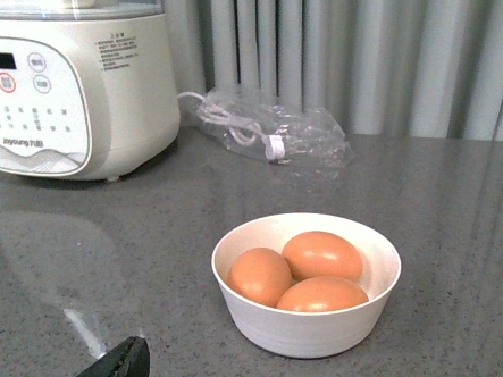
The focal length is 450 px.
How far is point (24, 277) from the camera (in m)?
0.34
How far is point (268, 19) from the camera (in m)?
0.62
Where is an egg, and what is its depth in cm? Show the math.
Position in the image: (324, 293)
Endpoints: (284, 294), (365, 294)
Apparent size = 365 - 284 = 81 px
Real size ≈ 4.8 cm
Distance = focal length * real size / apparent size = 450 * 4.8 / 81 = 26.7 cm
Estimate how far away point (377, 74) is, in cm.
65.2
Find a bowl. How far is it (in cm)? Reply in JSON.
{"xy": [299, 335], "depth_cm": 25.2}
